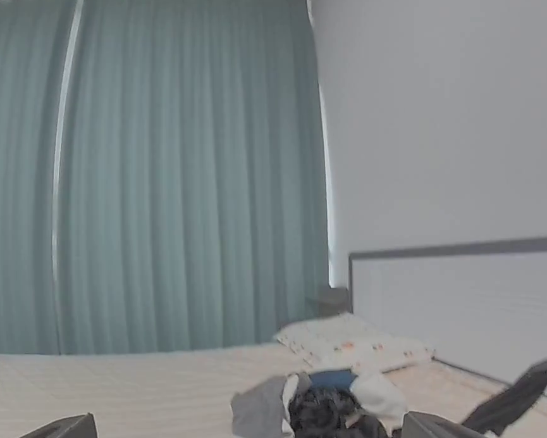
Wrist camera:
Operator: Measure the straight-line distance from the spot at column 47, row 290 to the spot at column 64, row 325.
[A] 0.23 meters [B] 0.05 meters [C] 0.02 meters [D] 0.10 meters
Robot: A
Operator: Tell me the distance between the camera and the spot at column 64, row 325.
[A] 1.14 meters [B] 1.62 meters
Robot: B
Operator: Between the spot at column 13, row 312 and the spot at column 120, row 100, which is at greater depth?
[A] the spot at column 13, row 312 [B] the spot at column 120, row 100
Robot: B
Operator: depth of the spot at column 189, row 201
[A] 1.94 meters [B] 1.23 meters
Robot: A
